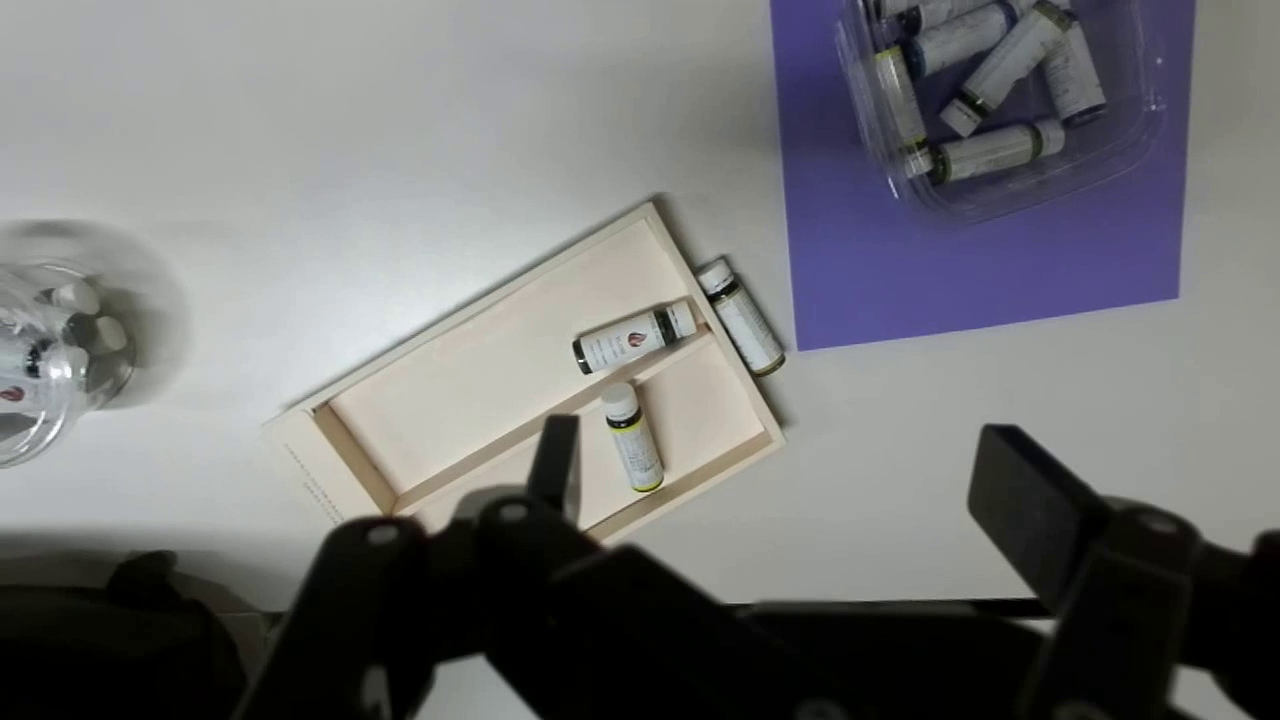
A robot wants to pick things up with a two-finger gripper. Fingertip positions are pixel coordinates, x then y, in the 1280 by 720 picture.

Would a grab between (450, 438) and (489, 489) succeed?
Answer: Yes

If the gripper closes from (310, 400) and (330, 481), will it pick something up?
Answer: No

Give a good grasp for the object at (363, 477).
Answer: [[326, 348], [369, 408]]

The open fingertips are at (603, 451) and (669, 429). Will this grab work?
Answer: Yes

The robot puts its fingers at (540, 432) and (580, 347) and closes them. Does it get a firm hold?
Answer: No

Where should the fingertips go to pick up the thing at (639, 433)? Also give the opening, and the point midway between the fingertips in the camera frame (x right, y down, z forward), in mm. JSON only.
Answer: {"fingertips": [[601, 441], [664, 422]], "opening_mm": 44, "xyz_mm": [-8, 45, 485]}

